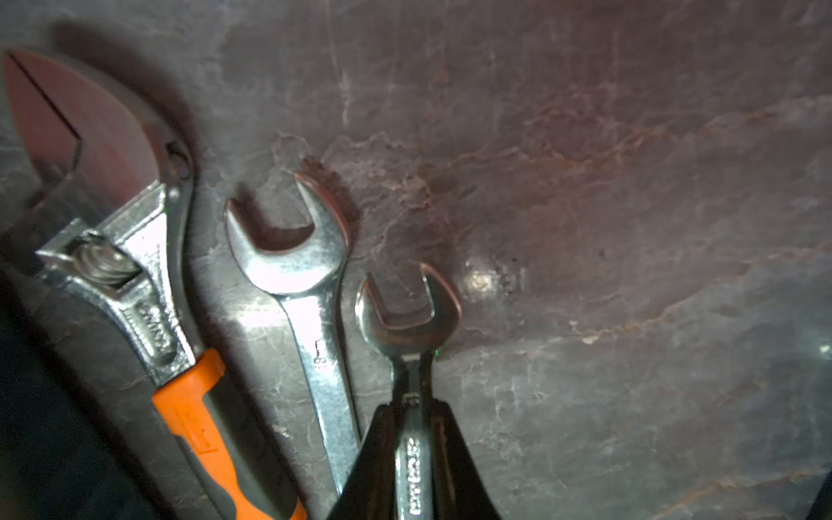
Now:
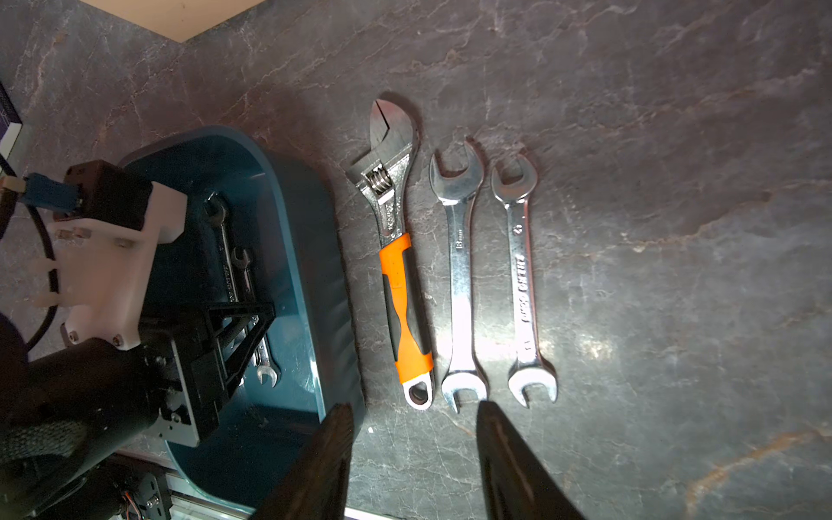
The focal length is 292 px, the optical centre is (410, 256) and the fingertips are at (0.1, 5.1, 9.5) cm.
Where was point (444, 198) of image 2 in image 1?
[273, 289]
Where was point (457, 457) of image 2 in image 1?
out of view
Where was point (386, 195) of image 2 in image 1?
[135, 289]
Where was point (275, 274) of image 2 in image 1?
out of view
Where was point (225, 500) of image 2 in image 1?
out of view
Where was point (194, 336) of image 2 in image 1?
out of view
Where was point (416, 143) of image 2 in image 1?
[181, 175]
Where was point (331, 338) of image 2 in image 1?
out of view
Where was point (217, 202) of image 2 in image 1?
out of view
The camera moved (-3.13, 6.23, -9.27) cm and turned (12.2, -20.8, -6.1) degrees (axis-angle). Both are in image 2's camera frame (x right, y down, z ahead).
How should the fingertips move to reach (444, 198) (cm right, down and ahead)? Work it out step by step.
In image 1: (273, 289)
Lens distortion: small
Corrected for the turn = (273, 289) rotated by (-12.2, 20.8, 6.1) degrees = (379, 340)
Shift in y = 340 - 198 = 142 px
Pixels from centre = 340 - 256 = 84 px
Depth = (focal length · move down - pixels from centre · move ahead) / shift = (292 · 6.23 - 84 · (-9.27)) / 142 = (1819.16 - (-778.68)) / 142 = 2597.84 / 142 = 18.3 cm
Right of the camera ≈ 2.1 cm
Down from the camera ≈ -3.4 cm
Offset = (right, down, depth) - fingertips = (2.1, -3.4, 18.3) - (0.1, 5.1, 9.5) = (2.0, -8.5, 8.8) cm
Between the fingers? no
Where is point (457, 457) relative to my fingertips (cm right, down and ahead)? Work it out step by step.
In image 1: out of view, so can't triangulate
Estimated depth ≈ 22.4 cm
Right of the camera ≈ 3.6 cm
Down from the camera ≈ 14.4 cm
Offset = (right, down, depth) - fingertips = (3.6, 14.4, 22.4) - (0.1, 5.1, 9.5) = (3.5, 9.3, 12.9) cm
Between the fingers? no
